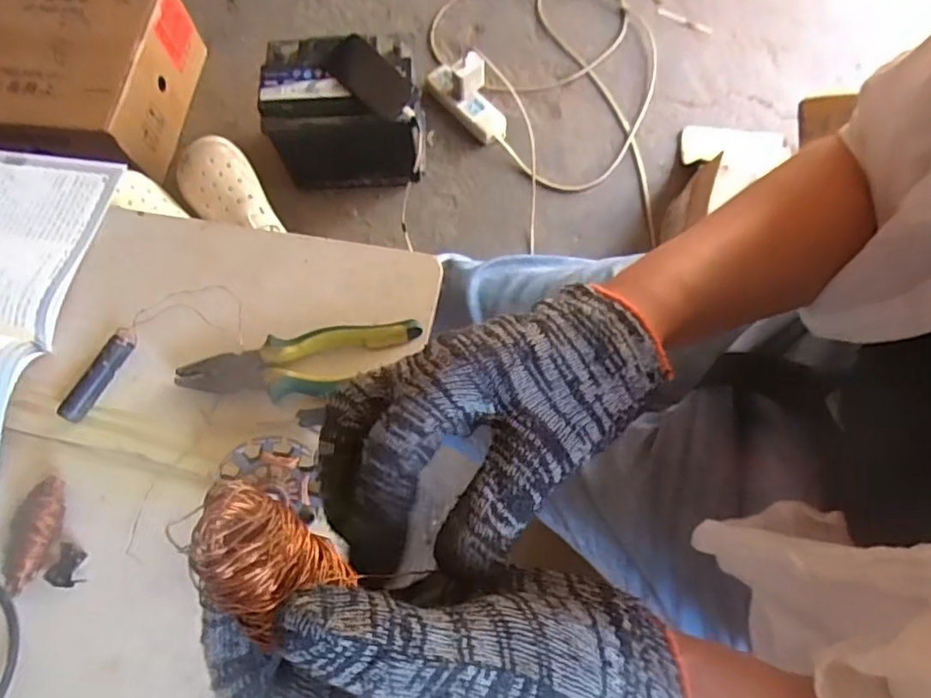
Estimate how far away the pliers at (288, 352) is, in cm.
48.5
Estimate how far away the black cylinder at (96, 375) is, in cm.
49.0
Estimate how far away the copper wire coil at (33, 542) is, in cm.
44.9
